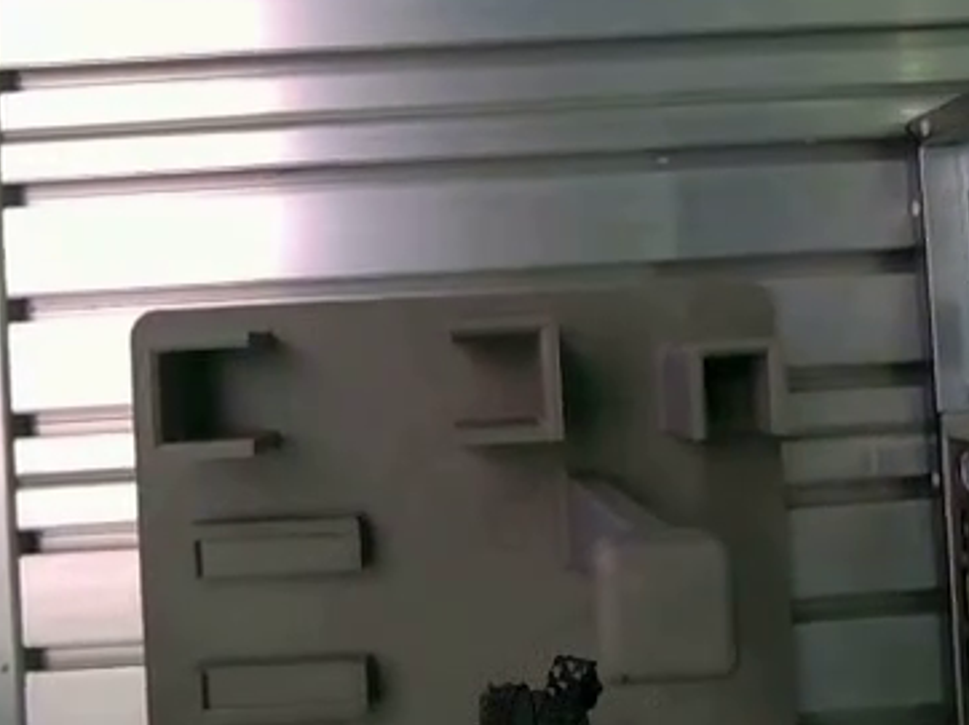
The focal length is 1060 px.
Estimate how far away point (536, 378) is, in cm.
34.3
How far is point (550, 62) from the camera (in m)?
0.37
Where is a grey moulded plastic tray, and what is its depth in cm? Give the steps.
Pixel: (413, 466)
Edge pixels: (142, 582), (791, 546)
Apparent size = sqrt((791 - 142)^2 + (582 - 546)^2) = 650 px
True size: about 21.9 cm
Distance = focal length * true size / apparent size = 1060 * 21.9 / 650 = 35.7 cm
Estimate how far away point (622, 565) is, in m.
0.22
